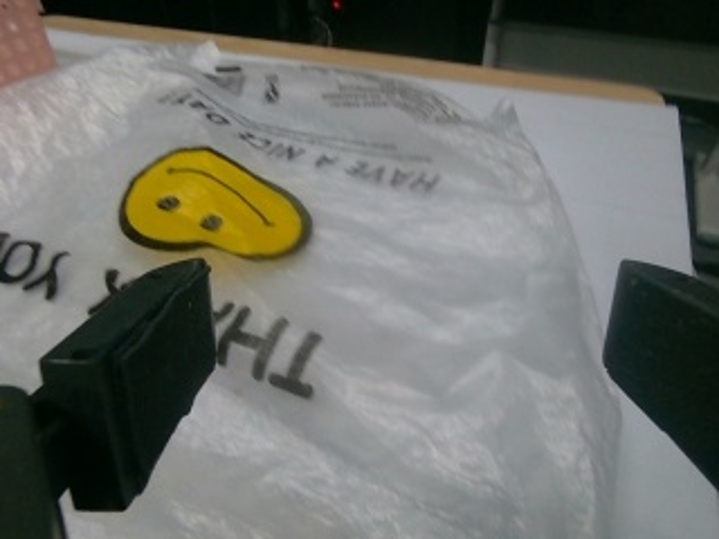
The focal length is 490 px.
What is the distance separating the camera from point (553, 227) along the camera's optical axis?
0.239 metres

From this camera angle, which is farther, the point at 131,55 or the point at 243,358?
the point at 131,55

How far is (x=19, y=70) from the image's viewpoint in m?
0.419

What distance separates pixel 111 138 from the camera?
343mm

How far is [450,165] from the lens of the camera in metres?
0.292

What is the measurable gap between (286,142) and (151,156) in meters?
0.090

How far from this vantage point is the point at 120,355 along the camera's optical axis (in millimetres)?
67

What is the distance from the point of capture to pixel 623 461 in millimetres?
168

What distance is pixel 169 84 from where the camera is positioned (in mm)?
368

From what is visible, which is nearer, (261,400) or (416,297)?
(261,400)

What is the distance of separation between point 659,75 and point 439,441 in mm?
1637

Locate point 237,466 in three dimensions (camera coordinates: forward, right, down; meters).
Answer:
(0.168, -0.042, 0.068)

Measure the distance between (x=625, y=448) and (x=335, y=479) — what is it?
10.3 cm

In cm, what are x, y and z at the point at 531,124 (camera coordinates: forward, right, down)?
(35.2, 12.5, -10.6)

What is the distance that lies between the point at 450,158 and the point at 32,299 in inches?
9.23

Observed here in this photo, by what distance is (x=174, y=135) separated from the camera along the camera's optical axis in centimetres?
33.9

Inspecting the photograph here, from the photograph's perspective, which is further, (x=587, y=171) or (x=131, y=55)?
(x=131, y=55)

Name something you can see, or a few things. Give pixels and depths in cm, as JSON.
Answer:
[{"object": "bag", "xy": [367, 279], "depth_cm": 23.4}]
